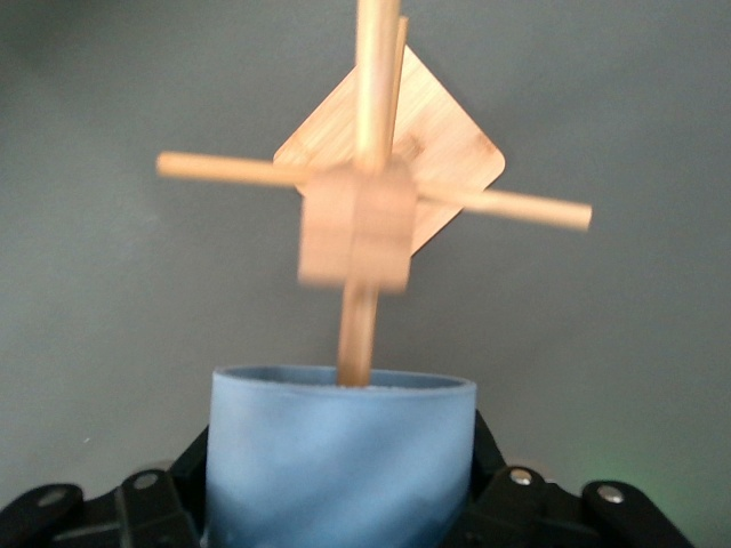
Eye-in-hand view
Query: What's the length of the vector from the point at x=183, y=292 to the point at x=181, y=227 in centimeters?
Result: Around 7.1 cm.
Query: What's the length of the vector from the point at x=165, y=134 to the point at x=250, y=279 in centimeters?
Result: Around 16.4 cm.
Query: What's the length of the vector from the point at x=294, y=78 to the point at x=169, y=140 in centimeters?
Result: Around 13.7 cm.
